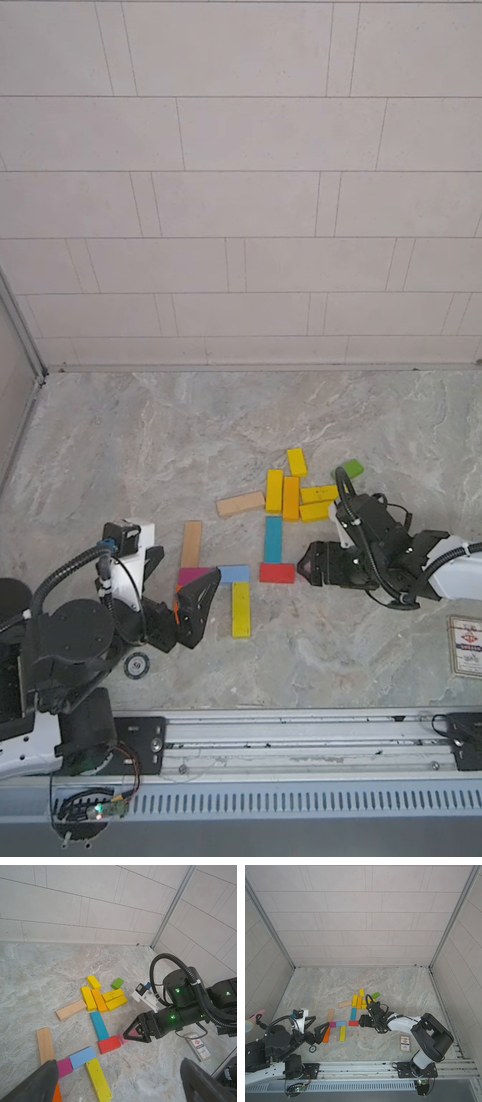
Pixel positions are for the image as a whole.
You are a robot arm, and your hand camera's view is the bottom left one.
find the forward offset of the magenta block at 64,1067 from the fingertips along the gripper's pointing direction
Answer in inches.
about 5 in
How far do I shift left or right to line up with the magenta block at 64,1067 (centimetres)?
left 12 cm
